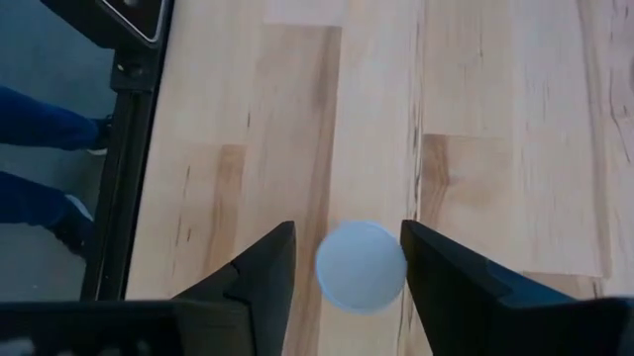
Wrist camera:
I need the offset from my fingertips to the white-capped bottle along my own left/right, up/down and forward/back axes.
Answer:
Right by 0.0 in, down by 0.0 in and back by 0.7 in
